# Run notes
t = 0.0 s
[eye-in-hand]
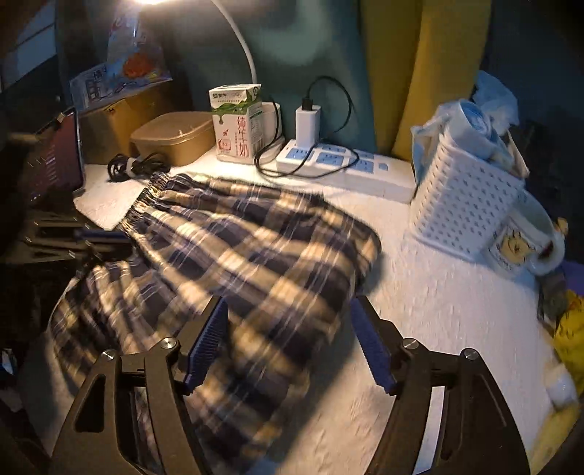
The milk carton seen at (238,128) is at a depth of 27.9 centimeters.
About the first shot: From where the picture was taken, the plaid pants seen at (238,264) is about 15.3 centimeters away.
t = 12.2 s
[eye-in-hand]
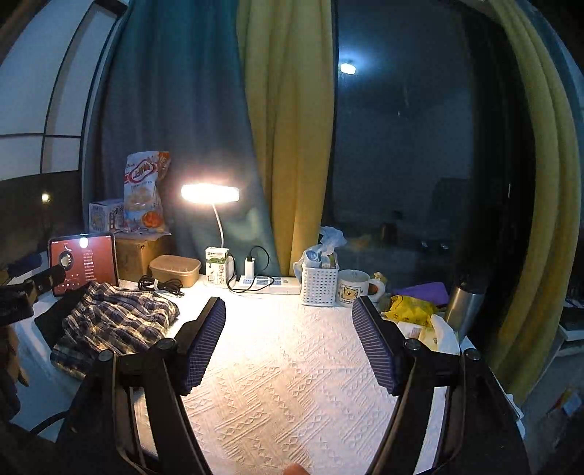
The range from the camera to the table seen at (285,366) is 37.7 centimeters.
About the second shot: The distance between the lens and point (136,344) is 31.9 centimeters.
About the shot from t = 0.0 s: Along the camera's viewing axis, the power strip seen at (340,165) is 26.5 centimeters out.
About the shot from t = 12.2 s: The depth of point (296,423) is 25.5 centimeters.
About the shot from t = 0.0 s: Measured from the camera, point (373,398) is 12.1 centimeters away.
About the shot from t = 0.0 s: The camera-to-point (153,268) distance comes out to 15.7 centimeters.
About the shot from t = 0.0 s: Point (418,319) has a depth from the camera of 15.6 centimeters.
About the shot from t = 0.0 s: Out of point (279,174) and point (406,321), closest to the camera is point (406,321).
